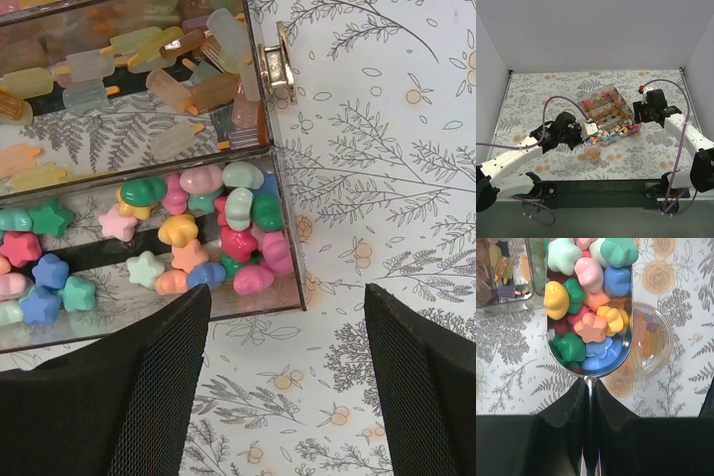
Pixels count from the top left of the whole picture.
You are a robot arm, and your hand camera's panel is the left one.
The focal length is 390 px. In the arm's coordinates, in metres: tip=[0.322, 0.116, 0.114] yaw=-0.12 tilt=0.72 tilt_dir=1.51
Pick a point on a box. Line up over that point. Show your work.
Box: at (122, 149)
Going straight down, the gripper lands at: (294, 258)
Error right in the picture ≈ -0.110 m
Error up in the picture ≈ 0.063 m
Picture right, in the arm's axes = (cos(yaw), sin(yaw)) = (cos(-0.12), sin(-0.12)) = (0.993, -0.120)
Picture up, in the arm's axes = (-sin(yaw), cos(yaw)) = (0.120, 0.993)
Move = error right * picture right + error up * picture up = -0.110 * (0.993, -0.120) + 0.063 * (0.120, 0.993) = (-0.102, 0.076) m
Target = tip + move = (0.322, 0.116) + (-0.102, 0.076) = (0.220, 0.192) m
Length of the move = sqrt((-0.102)^2 + 0.076^2) = 0.127 m
Lined up before the move (within 0.02 m)? 0.127 >= 0.02, so no
